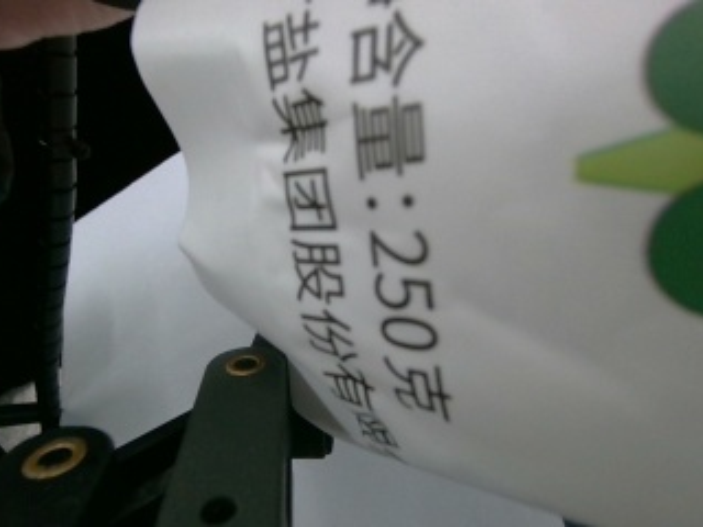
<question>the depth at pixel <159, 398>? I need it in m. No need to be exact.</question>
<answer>About 0.22 meters</answer>
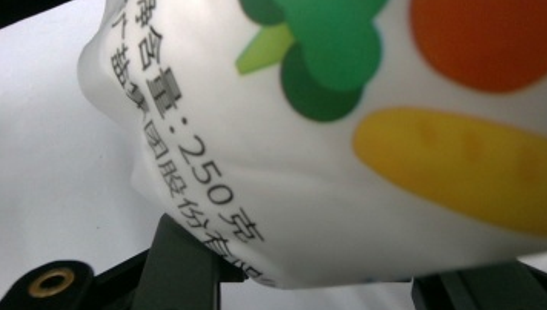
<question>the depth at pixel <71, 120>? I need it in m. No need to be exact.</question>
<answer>About 0.21 meters</answer>
